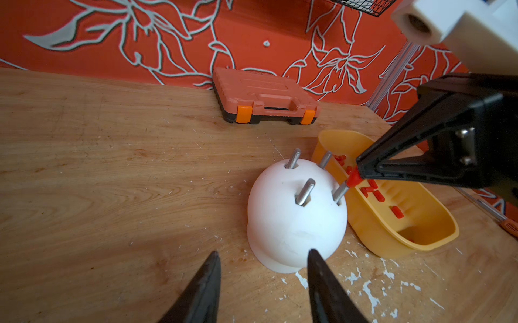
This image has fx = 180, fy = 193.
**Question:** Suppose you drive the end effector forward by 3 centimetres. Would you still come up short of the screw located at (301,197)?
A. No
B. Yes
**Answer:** B

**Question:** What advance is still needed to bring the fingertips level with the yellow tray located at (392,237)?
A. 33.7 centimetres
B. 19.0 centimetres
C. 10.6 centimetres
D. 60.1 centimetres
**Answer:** C

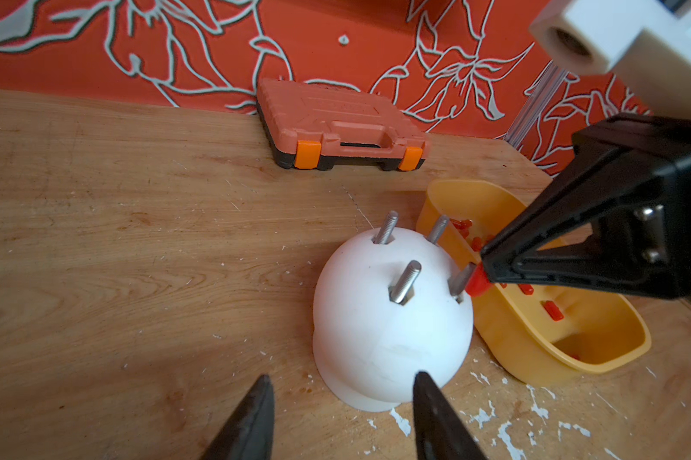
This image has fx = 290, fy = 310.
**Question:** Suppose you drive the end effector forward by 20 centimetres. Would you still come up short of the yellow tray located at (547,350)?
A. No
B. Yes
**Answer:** A

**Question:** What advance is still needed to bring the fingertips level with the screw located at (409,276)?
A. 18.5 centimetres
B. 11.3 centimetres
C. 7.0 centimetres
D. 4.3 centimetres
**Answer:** C

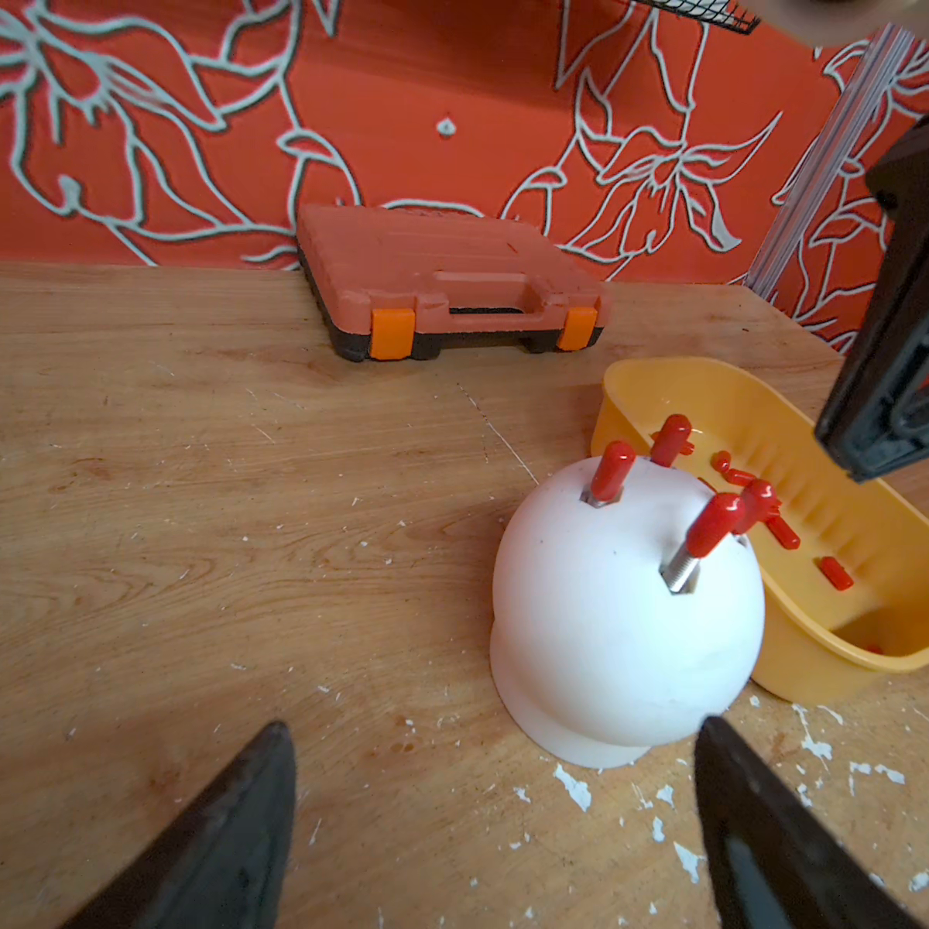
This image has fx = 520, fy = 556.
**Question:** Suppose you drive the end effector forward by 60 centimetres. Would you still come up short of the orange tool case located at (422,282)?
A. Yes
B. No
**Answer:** B

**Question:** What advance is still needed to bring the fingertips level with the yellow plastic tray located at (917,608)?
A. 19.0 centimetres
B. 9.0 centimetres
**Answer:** A

